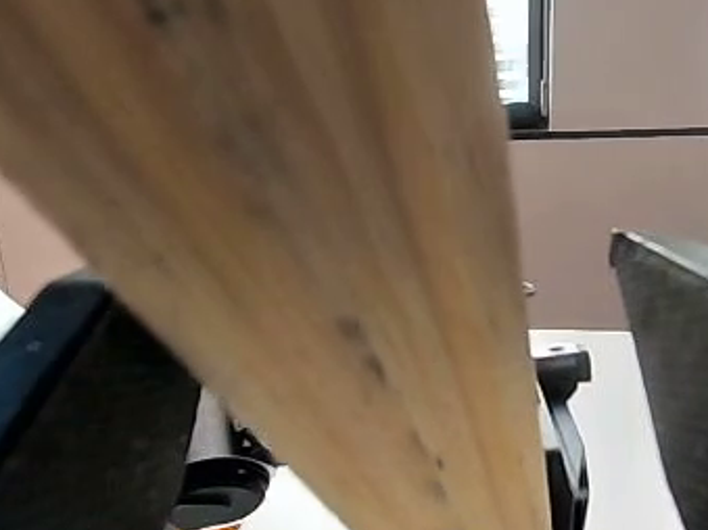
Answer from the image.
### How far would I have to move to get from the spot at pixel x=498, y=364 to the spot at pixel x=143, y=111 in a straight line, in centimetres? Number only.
5.2

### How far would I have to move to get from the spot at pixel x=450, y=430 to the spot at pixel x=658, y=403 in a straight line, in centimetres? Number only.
3.0

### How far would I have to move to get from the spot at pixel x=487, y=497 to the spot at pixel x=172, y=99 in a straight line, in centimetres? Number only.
7.6

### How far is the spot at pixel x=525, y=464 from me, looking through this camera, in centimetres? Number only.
9.8

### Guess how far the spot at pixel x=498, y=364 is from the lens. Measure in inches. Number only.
3.2

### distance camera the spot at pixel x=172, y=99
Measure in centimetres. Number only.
5.7

